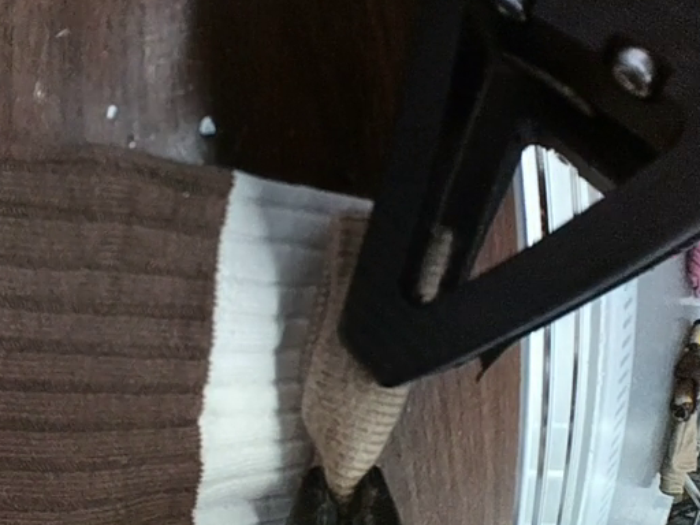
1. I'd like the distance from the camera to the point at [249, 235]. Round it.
9 centimeters
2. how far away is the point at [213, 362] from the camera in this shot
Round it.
8 centimeters
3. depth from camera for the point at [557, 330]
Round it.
17 centimeters
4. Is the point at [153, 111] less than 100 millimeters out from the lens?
yes
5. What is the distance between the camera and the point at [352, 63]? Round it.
10 centimeters
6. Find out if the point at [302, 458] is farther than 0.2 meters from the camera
no
